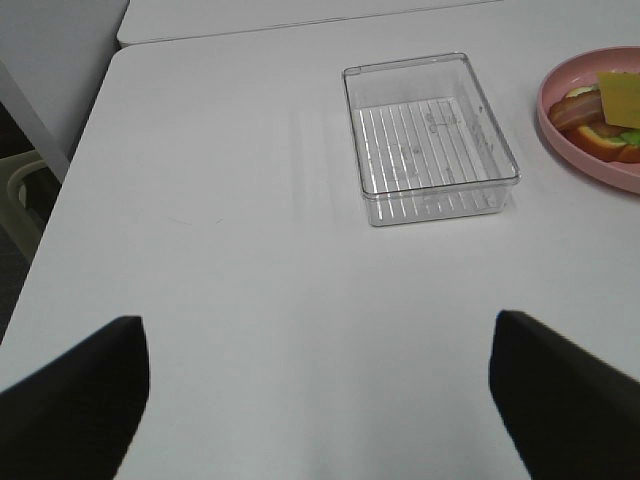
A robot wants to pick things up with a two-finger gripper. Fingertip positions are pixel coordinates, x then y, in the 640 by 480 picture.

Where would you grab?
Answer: [[458, 135], [511, 134]]

